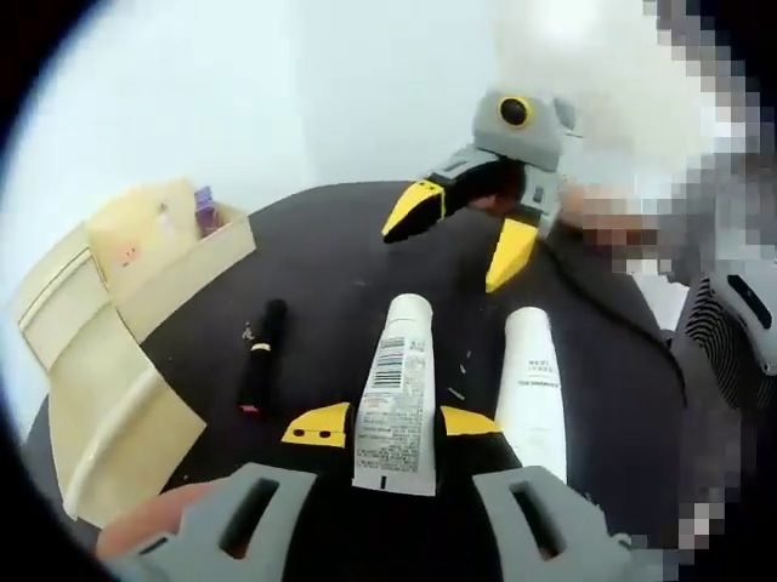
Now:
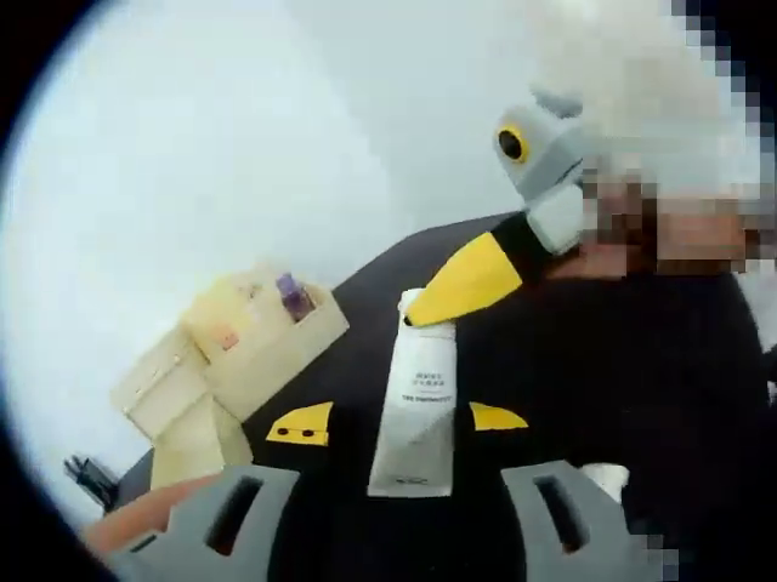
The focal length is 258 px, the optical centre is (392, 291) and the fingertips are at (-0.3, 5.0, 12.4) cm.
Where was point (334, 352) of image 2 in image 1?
[241, 270]
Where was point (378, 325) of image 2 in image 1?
[289, 249]
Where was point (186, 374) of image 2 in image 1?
[88, 279]
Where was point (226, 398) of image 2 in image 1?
[127, 311]
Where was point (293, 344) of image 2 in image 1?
[202, 256]
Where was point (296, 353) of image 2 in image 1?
[203, 267]
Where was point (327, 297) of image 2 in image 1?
[237, 217]
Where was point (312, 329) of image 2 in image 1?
[221, 244]
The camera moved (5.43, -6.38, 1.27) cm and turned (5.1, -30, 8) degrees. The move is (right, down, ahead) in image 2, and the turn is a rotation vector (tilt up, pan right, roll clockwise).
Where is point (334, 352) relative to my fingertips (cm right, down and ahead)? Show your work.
Same point in image 1: (241, 270)
Lens distortion: too large to triangulate
Estimated depth ≈ 32.8 cm
Right of the camera ≈ -7.7 cm
Down from the camera ≈ 8.1 cm
Offset = (right, down, depth) - fingertips = (-7.7, 8.1, 32.8) - (-0.3, 5.0, 12.4) = (-7.4, 3.1, 20.4) cm
Would the fingertips close on that exact spot? no
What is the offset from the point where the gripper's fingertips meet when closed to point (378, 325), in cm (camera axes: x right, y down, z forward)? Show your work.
Same point in image 1: (289, 249)
Lens distortion: too large to triangulate
Estimated depth ≈ 33.7 cm
Right of the camera = (x - centre x) × depth / focal length = (378 - 392) × 33.7 / 258 = -1.8 cm
Down from the camera = (y - centre y) × depth / focal length = (325 - 291) × 33.7 / 258 = 4.4 cm
Offset = (right, down, depth) - fingertips = (-1.8, 4.4, 33.7) - (-0.3, 5.0, 12.4) = (-1.5, -0.6, 21.3) cm
Would the fingertips close on that exact spot? no
